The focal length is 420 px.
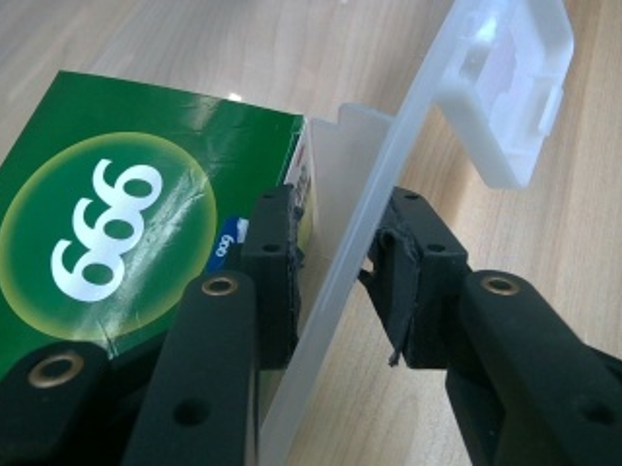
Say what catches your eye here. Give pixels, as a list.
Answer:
- clear latch (510, 88)

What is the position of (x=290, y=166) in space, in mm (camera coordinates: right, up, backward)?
(-5, 18, -112)

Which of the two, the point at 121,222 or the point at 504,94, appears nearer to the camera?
the point at 121,222

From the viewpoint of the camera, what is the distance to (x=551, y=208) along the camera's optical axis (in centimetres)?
18.7

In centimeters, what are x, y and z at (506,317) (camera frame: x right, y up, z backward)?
(3.0, -1.3, -6.6)

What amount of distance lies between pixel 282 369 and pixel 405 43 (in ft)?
0.66

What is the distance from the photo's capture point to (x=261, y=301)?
0.263 feet

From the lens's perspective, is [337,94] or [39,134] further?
[337,94]

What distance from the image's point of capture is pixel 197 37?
0.23 meters

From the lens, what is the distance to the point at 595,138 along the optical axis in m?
0.20

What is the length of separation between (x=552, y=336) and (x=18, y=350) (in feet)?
0.35

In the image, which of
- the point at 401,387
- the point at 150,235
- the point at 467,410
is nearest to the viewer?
the point at 467,410

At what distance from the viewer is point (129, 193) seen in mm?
108

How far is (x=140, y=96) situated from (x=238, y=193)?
42 mm

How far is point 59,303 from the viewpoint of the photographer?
99 millimetres

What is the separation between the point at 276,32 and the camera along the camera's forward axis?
0.768ft

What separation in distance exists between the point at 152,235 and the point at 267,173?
3.3cm

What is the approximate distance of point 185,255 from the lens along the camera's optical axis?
0.336 feet
